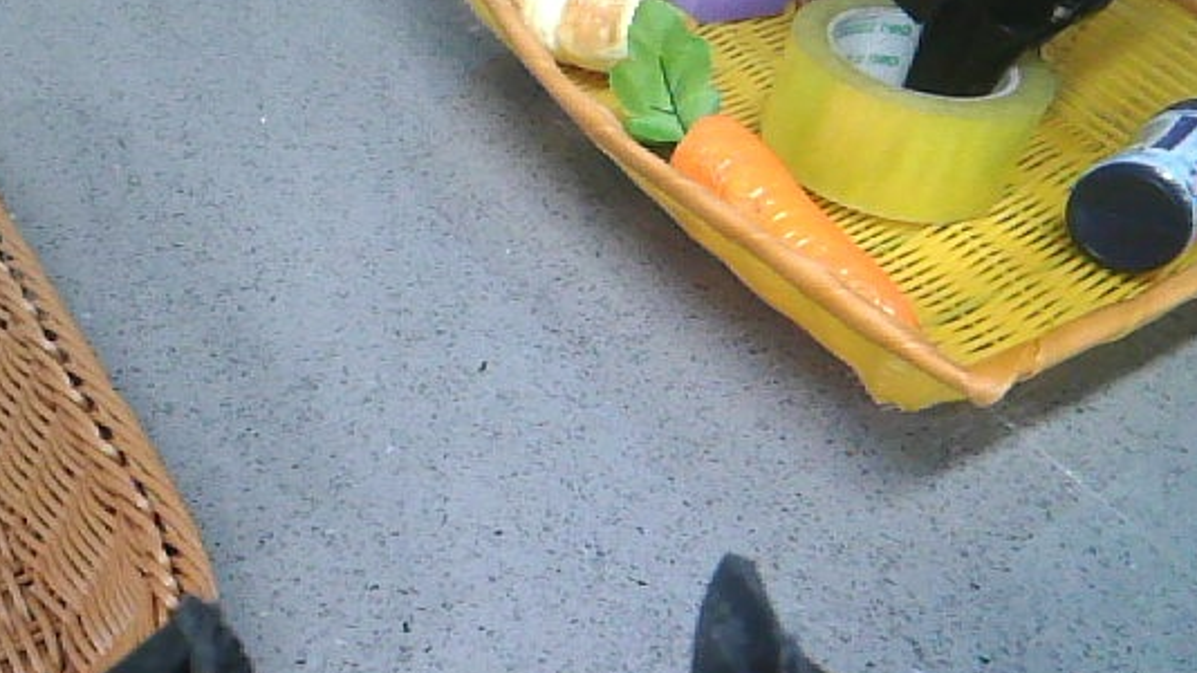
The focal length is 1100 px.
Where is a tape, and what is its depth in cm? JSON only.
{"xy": [884, 149], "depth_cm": 44.5}
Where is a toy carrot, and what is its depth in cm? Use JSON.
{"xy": [664, 93], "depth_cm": 46.4}
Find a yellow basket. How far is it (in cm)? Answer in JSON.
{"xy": [1014, 301], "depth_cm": 43.7}
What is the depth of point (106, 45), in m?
0.552
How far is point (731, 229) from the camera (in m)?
0.371
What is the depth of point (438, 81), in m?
0.542
